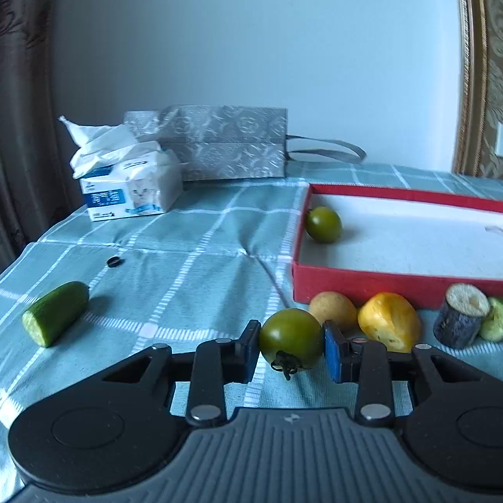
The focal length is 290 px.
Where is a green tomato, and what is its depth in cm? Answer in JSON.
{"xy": [291, 341], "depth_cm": 12.6}
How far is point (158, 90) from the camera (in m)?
0.648
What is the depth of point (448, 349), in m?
0.172
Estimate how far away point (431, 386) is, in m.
0.067
